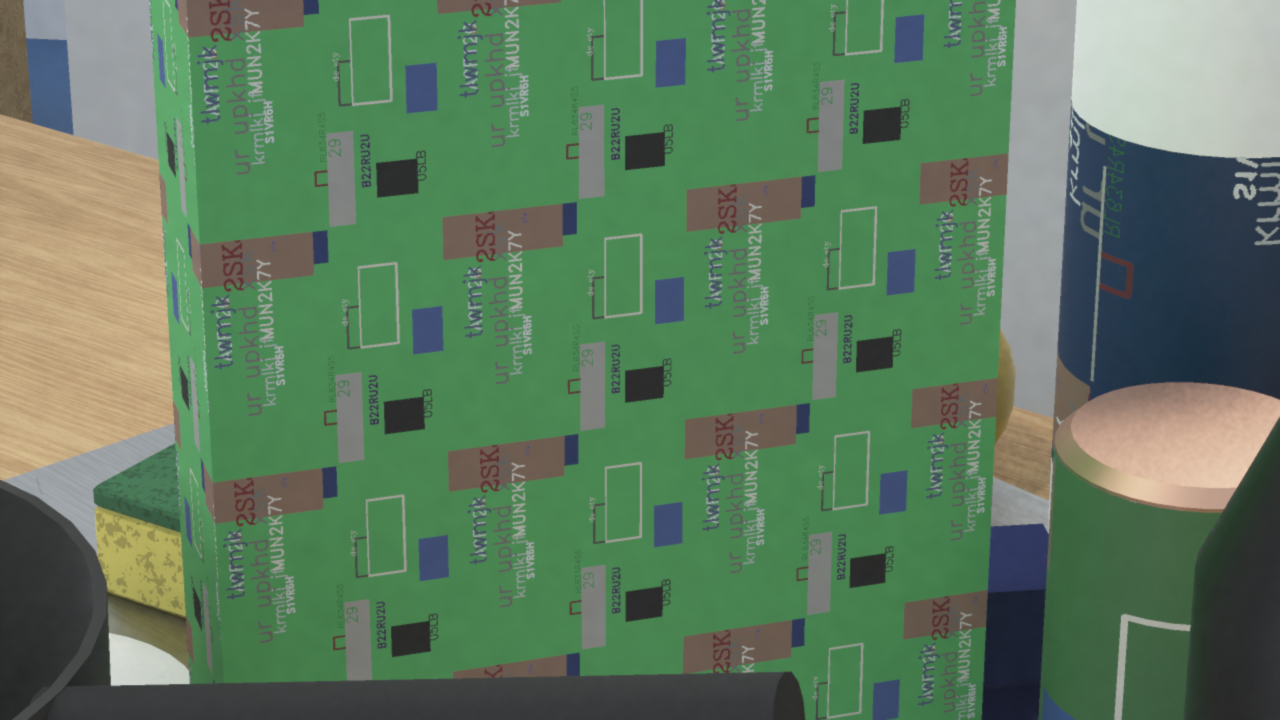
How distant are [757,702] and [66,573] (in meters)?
0.215

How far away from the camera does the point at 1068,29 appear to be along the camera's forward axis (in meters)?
1.350

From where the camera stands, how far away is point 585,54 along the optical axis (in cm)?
79.5

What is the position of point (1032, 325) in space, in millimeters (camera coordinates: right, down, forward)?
(166, -15, 1408)

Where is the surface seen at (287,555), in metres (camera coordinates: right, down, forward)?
(-0.087, 0.048, 0.821)

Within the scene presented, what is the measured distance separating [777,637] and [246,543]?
0.148 m

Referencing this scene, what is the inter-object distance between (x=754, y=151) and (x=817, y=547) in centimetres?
11.4

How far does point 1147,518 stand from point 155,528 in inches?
12.46

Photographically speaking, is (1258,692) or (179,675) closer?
(1258,692)

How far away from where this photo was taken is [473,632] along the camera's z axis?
84.6cm

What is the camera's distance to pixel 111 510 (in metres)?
1.006

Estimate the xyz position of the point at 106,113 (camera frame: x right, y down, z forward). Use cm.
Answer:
(-27.7, -12.8, 172.4)

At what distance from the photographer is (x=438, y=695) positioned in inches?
27.35

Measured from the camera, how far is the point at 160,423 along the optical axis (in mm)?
1137

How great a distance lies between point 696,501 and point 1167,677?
129 mm

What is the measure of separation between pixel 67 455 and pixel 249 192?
353 millimetres

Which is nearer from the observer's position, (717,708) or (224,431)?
(717,708)

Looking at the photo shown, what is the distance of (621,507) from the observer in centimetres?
84.6

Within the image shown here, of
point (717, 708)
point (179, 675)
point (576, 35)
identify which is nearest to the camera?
point (717, 708)

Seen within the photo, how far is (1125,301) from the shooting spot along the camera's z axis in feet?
3.140

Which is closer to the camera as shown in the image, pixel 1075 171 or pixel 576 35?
pixel 576 35

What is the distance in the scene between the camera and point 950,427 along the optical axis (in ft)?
2.846

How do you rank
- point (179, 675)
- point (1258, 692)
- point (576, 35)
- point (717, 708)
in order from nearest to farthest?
1. point (1258, 692)
2. point (717, 708)
3. point (576, 35)
4. point (179, 675)
